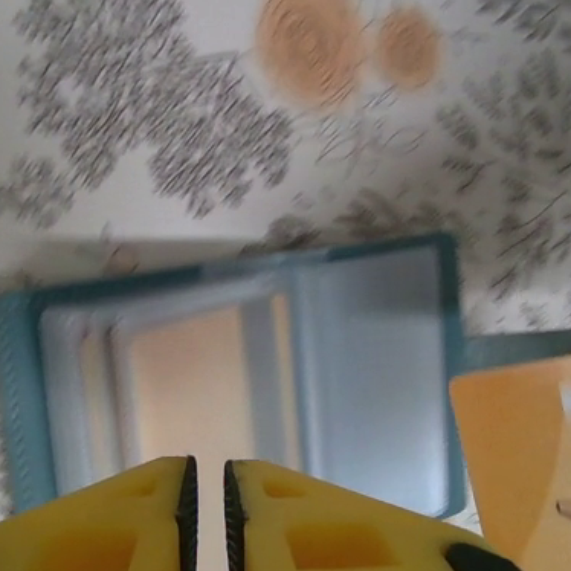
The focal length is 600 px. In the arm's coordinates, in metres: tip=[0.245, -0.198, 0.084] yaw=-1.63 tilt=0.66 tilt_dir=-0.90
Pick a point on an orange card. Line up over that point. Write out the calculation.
Orange card: pixel (565, 480)
Spot straight below the gripper: (83, 395)
Gap right in the image ≈ 0.088 m
Gap up in the image ≈ -0.017 m
Image right, in the arm's axes = (cos(yaw), sin(yaw)) = (cos(-1.63), sin(-1.63)) = (-0.059, -0.998)
Image up, in the arm's axes = (-sin(yaw), cos(yaw)) = (0.998, -0.059)
Move = gap right * image right + gap up * image up = 0.088 * (-0.059, -0.998) + (-0.017) * (0.998, -0.059) = (-0.022, -0.087) m
Target = tip + move = (0.245, -0.198) + (-0.022, -0.087) = (0.223, -0.285) m
Length of the move = sqrt((-0.022)^2 + (-0.087)^2) = 0.090 m
Lined up already (within 0.02 m)? 0.090 >= 0.02, so no
